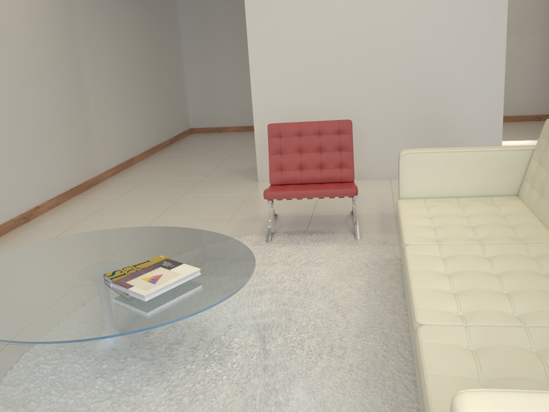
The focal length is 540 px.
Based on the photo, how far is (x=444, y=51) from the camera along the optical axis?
16.7ft

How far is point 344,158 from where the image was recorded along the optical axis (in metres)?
4.32

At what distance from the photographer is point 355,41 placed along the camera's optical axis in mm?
5213

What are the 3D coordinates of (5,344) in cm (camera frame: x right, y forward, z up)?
(-143, 289, -73)

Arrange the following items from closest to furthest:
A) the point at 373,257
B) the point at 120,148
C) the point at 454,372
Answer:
the point at 454,372, the point at 373,257, the point at 120,148

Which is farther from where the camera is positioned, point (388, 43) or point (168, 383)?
point (388, 43)

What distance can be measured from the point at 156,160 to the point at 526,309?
19.5 ft

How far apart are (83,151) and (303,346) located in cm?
419

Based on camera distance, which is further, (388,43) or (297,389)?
(388,43)

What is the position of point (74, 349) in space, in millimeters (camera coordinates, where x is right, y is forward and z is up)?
(-1024, 2777, -733)

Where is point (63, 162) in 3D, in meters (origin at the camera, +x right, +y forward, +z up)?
(-2.19, 5.56, 0.45)

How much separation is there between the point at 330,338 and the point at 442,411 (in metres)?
1.22

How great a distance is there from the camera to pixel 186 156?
749cm

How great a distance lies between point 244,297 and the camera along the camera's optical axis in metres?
3.21

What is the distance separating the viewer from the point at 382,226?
13.9 ft

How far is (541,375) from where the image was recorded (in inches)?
64.8

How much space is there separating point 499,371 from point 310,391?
35.3 inches

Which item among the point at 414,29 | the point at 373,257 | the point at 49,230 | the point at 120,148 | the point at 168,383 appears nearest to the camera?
the point at 168,383

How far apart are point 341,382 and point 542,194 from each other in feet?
5.02

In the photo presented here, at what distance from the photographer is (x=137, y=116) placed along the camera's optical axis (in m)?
7.27

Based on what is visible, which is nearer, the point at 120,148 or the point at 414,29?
the point at 414,29

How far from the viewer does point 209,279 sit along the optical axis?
253cm

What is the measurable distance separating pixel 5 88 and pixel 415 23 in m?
3.81
